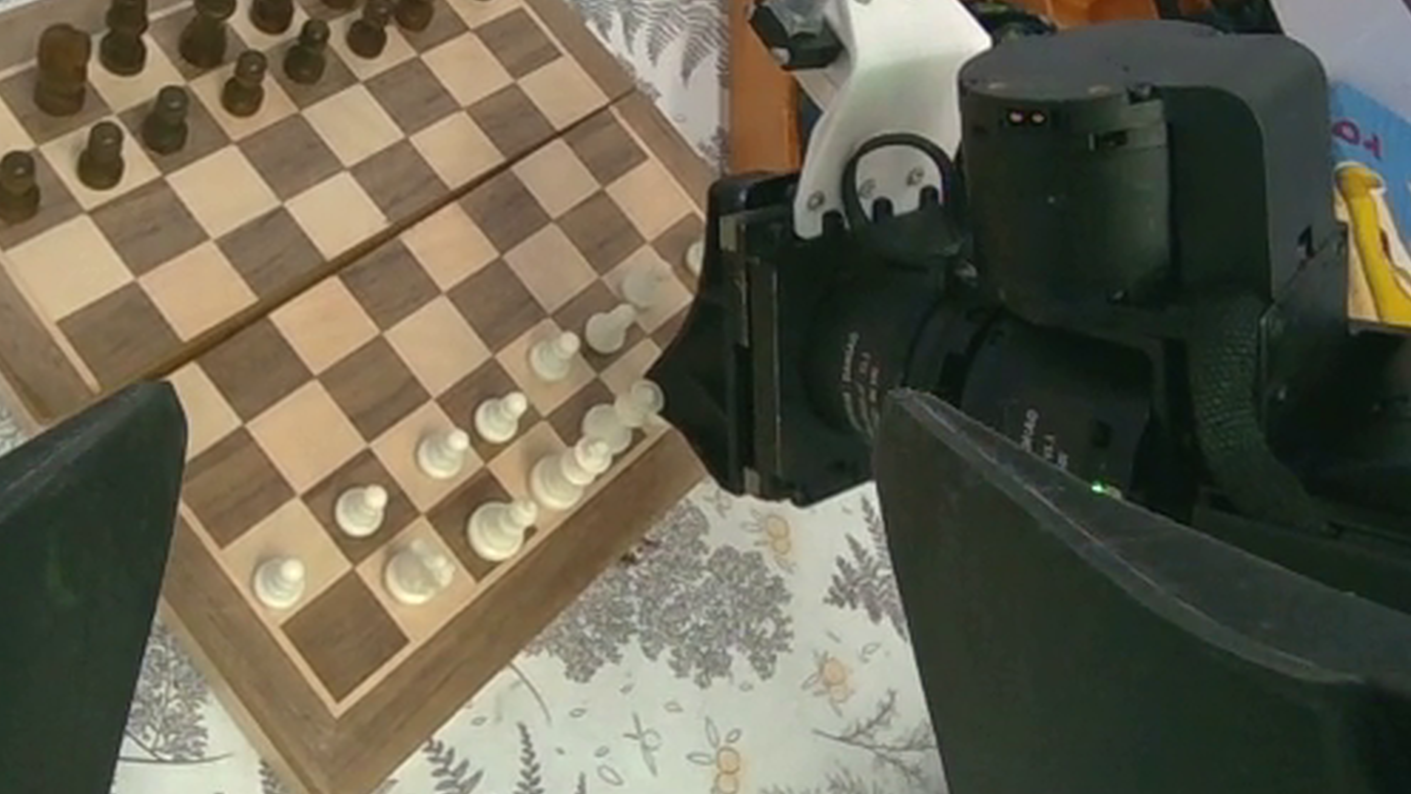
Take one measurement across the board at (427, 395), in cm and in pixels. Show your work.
Actual size ≈ 14.1 cm
Edges: (328, 281), (589, 582)
Apparent size = sqrt((589 - 328)^2 + (582 - 281)^2) = 398 px
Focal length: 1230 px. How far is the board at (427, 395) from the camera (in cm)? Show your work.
Distance = focal length * actual size / apparent size = 1230 * 14.1 / 398 = 43.6 cm
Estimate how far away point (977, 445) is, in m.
0.120
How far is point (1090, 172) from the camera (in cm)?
24.8
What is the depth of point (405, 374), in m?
0.437
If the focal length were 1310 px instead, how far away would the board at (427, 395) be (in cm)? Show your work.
Distance = focal length * actual size / apparent size = 1310 * 14.1 / 398 = 46.4 cm
